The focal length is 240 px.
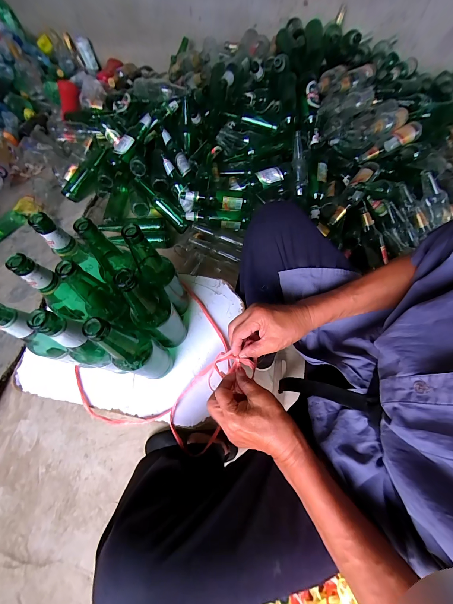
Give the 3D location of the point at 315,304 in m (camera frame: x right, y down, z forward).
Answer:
(0.141, 0.003, 0.386)

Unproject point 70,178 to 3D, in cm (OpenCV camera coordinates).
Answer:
(-65.6, -52.1, 103.4)

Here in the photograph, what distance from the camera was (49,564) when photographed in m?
0.597

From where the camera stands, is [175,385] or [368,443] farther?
[175,385]

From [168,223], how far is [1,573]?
107.2 cm

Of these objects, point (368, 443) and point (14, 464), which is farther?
point (14, 464)

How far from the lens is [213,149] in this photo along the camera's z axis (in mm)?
926

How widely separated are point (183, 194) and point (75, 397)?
701 mm

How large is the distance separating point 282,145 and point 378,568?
1083 millimetres

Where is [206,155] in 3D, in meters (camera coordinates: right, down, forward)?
(-0.075, -0.561, 0.935)

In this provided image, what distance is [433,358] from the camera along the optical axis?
24.2 centimetres

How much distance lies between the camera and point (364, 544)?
250 millimetres

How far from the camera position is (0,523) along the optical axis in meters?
0.627

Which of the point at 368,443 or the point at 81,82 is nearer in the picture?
the point at 368,443

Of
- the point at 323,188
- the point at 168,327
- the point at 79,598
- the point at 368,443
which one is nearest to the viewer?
the point at 368,443

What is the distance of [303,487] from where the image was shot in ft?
0.963

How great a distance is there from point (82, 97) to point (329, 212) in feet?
4.208

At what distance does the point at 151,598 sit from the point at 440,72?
188.2 centimetres

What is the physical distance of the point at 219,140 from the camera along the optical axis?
0.911m

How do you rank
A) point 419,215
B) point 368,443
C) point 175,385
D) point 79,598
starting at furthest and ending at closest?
point 419,215 > point 79,598 > point 175,385 > point 368,443

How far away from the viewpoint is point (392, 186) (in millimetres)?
810

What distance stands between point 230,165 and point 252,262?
62.1 cm

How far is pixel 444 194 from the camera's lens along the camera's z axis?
0.784 metres
